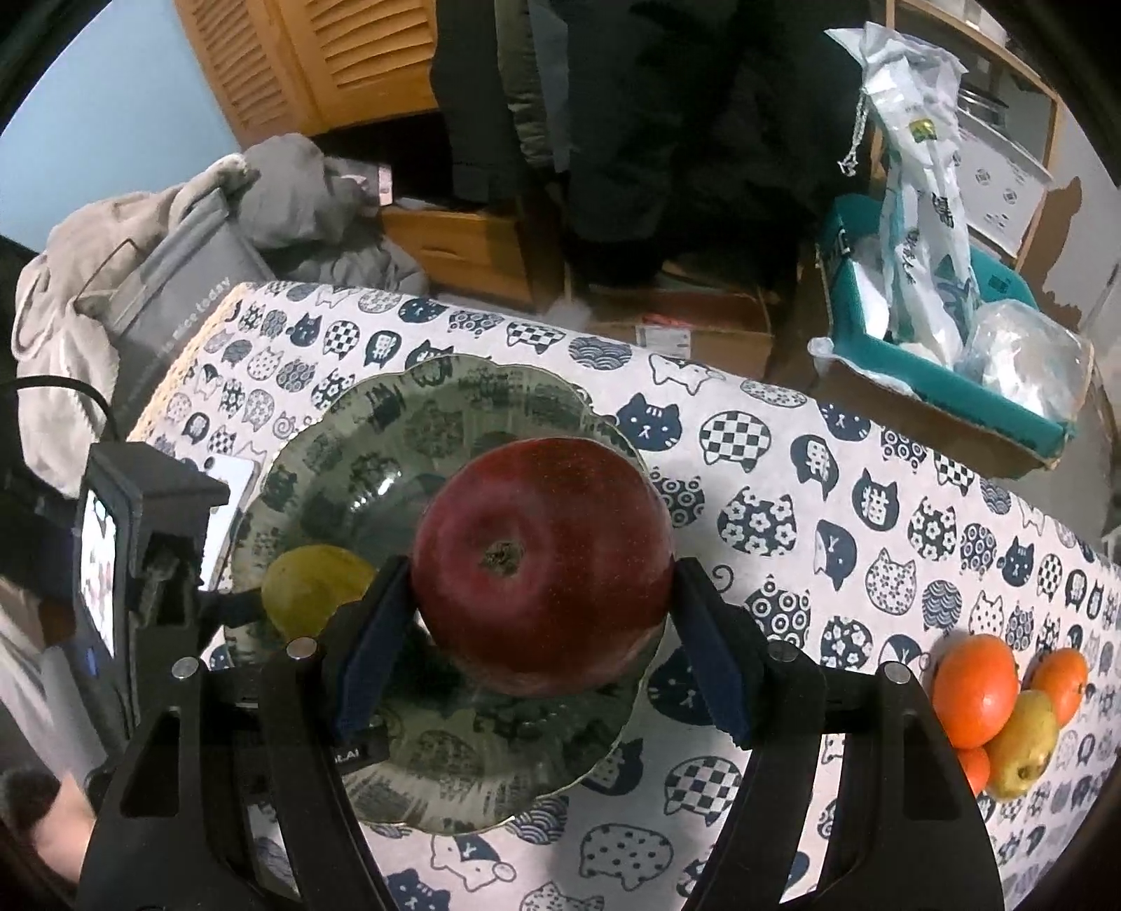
If you stood where the camera is, facing the same way, which way, right or left, would you turn your head to look straight at the yellow pear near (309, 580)? Answer: Left.
If you cropped inward from the right edge of this photo, which would be cut off first, the yellow pear or the red apple? Answer: The red apple.
If this were one lens of a stereo pair, which would show the smaller disparity between left and right images: the yellow pear or the red apple? Answer: The yellow pear.
